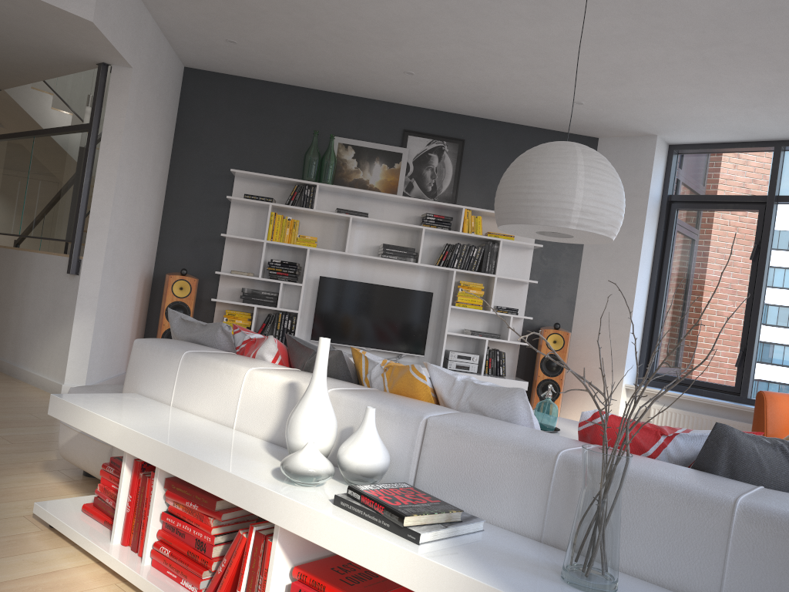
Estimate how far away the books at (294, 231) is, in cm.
645.6
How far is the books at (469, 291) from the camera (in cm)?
663.9
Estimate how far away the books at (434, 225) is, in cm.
659.1
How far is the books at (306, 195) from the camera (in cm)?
646.2
